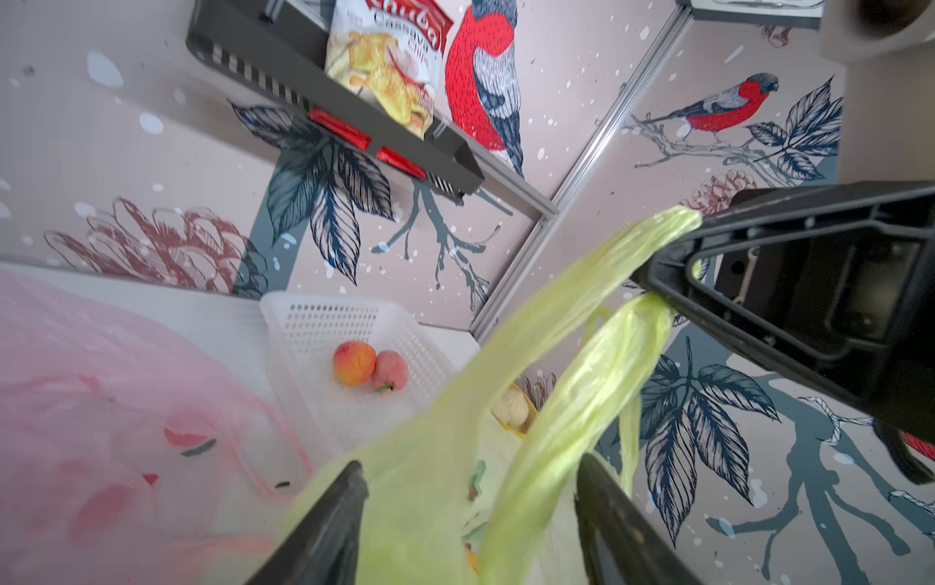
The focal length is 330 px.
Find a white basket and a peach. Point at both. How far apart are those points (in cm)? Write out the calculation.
White basket: pixel (332, 320), depth ~ 54.2 cm
Peach: pixel (355, 356), depth ~ 51.0 cm
Gap in the image plane ~ 7.0 cm
Depth gap = 54.2 - 51.0 = 3.2 cm
Total distance = sqrt(gap in the image plane**2 + depth gap**2) = sqrt(7.0**2 + 3.2**2) = 7.7 cm
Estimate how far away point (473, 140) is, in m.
0.653
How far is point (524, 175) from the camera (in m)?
0.845
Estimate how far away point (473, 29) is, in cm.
59.2
